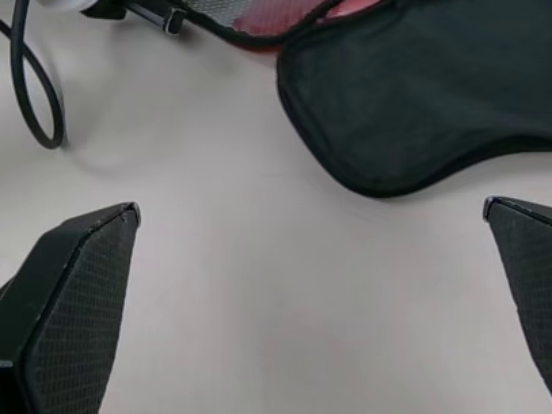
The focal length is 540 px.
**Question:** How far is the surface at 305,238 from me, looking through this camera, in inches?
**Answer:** 10 in

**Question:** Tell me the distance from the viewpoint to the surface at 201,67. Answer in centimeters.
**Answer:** 30 cm

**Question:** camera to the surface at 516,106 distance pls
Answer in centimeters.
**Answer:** 29 cm

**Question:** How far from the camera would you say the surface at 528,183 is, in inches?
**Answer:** 11 in

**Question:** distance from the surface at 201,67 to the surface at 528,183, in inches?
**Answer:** 7 in

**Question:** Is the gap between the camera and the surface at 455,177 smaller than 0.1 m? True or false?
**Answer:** False

